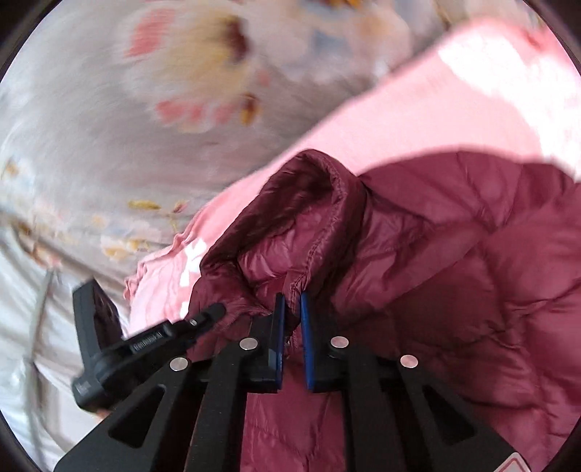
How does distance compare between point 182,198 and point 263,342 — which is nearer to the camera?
point 263,342

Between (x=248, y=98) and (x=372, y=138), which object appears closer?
(x=372, y=138)

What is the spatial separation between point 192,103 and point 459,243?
29.0 centimetres

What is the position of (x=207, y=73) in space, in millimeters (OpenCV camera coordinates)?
(-90, -183, 177)

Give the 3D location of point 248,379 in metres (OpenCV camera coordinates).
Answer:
(-0.015, 0.045, 0.064)

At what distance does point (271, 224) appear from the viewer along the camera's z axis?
0.672ft

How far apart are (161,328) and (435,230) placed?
206 millimetres

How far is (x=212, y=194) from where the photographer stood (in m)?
0.365

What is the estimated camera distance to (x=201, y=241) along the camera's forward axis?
1.152 ft

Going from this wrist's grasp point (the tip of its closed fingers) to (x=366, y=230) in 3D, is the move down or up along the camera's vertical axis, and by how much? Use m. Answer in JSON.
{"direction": "up", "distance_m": 0.046}

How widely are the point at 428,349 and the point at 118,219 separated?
1.804ft

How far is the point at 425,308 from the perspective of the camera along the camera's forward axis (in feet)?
0.348

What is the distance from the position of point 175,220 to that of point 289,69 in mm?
367

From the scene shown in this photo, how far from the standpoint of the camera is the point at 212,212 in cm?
34.2

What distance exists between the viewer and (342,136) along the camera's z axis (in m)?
0.180

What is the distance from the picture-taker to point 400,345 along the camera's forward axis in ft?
0.350

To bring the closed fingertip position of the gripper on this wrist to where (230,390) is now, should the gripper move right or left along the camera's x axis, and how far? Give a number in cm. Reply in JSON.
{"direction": "left", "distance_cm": 1.9}

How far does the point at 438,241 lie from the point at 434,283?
2.4cm

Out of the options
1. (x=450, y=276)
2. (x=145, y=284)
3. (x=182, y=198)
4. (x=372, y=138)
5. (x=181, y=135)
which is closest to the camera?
(x=450, y=276)

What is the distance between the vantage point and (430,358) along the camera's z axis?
0.300 ft

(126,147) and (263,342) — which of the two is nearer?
(263,342)

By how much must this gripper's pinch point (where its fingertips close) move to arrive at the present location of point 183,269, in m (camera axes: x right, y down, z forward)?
(-0.196, 0.009, 0.244)

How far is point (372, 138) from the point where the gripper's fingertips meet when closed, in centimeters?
14.2

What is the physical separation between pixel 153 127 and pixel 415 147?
293mm

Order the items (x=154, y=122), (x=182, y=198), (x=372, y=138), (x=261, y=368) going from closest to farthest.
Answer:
1. (x=261, y=368)
2. (x=372, y=138)
3. (x=154, y=122)
4. (x=182, y=198)

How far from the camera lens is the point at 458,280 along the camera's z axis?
0.098m

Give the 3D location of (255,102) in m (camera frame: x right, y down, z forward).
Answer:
(-0.044, -0.172, 0.232)
